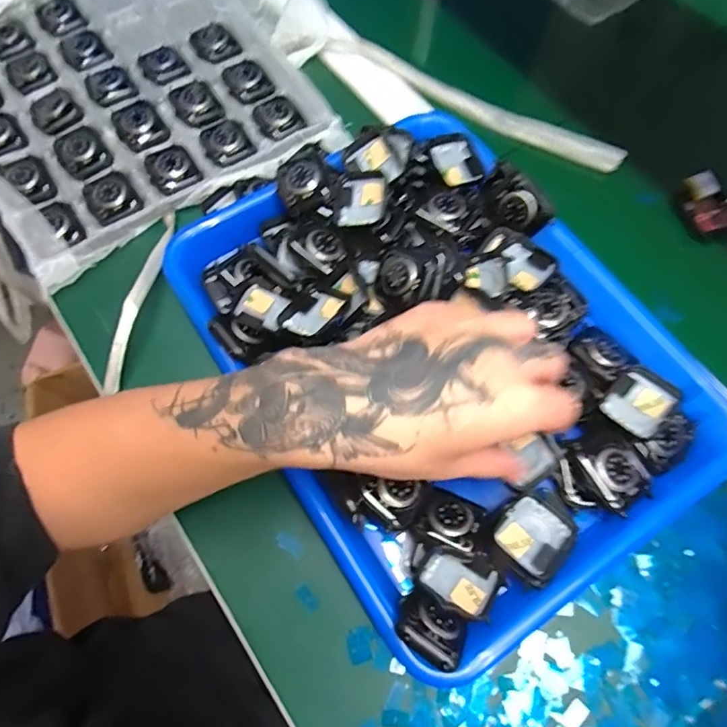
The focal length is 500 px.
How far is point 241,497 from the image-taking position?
29.7cm

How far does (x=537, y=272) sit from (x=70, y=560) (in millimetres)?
958

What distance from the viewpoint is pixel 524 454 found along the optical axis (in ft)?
1.024

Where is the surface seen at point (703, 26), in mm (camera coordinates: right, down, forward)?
(1395, -1381, 2081)

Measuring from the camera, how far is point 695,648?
27.7cm

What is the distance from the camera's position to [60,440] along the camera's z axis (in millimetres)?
268

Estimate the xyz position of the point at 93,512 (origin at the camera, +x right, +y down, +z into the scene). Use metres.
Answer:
(-0.147, 0.081, 0.274)

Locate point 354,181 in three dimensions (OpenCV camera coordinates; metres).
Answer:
(-0.006, -0.129, 0.361)

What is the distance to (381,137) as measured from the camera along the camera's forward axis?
36.8cm

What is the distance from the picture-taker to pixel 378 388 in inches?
8.34

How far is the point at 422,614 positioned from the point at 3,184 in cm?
43.2

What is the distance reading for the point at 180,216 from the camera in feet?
1.295

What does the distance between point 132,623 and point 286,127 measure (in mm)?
454

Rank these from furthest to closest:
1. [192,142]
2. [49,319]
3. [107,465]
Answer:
[49,319]
[192,142]
[107,465]

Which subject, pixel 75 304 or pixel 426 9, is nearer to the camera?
pixel 75 304

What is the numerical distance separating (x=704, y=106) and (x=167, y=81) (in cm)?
244.8

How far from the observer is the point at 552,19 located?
1.930 metres

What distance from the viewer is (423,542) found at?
0.285m

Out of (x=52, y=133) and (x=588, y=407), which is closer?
(x=588, y=407)

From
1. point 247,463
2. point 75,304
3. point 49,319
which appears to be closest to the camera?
point 247,463

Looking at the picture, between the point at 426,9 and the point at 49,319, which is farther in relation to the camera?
the point at 49,319

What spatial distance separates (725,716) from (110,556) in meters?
0.941

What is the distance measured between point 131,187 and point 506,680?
42.7cm
